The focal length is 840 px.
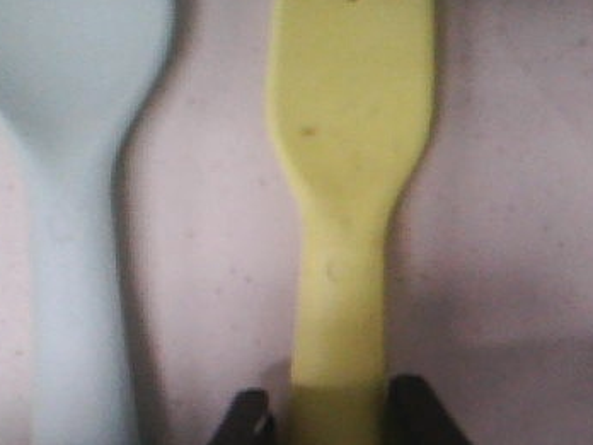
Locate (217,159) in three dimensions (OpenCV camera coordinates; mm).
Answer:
(-13, -10, 135)

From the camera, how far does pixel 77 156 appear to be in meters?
0.133

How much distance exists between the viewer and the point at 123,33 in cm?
13.2

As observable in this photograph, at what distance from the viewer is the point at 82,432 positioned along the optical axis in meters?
0.131

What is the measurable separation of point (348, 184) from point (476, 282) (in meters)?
0.027

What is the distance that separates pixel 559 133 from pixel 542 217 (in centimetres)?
1.4

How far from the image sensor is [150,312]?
0.442ft

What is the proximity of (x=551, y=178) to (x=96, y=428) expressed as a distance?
0.081m

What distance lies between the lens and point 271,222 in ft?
0.440

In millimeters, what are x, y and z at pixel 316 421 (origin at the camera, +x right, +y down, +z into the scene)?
(3, 27, 113)

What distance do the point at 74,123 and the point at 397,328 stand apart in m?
0.060

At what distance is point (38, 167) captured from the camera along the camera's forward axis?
133mm

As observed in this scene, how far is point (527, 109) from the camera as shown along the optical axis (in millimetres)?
133

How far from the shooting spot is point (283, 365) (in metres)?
0.133

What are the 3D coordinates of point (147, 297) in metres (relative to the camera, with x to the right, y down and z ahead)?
(-0.024, 0.012, 0.135)

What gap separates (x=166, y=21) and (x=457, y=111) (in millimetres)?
48

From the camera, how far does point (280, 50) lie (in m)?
0.126

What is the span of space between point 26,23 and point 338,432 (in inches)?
3.07
